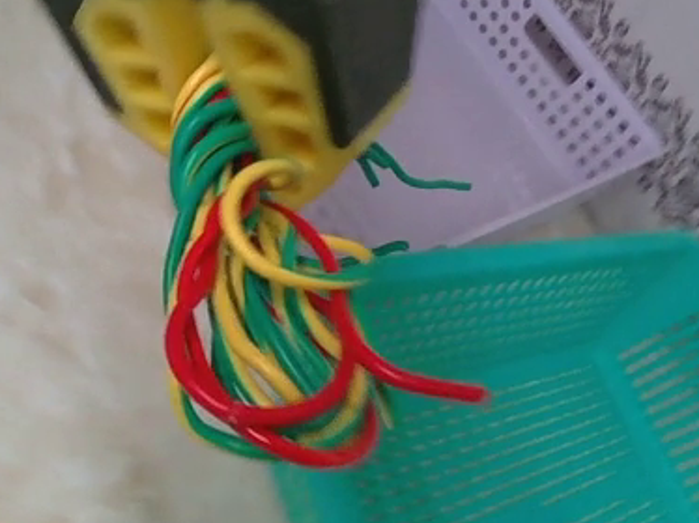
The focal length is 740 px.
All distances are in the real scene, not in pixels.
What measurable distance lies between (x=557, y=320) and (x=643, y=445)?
0.410 ft

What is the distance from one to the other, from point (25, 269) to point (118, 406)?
7.9 centimetres

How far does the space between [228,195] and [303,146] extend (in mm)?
20

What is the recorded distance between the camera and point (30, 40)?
0.43 metres

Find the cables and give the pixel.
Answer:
(264, 325)

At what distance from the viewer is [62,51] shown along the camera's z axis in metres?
0.43

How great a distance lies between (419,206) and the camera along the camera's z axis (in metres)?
0.51

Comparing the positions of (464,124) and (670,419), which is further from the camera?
(464,124)

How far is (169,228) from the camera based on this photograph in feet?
1.33

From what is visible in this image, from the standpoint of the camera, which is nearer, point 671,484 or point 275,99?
point 275,99

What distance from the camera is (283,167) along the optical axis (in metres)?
0.15

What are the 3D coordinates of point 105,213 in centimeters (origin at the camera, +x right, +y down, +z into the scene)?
(-12.6, -2.4, 39.0)

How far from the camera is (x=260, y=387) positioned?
136mm

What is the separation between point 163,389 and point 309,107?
0.24 metres

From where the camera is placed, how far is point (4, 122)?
0.39 metres

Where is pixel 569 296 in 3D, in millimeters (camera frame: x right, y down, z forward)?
(130, 20, 428)

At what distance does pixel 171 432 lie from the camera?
1.132 ft

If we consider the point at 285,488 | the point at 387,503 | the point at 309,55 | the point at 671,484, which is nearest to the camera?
the point at 309,55
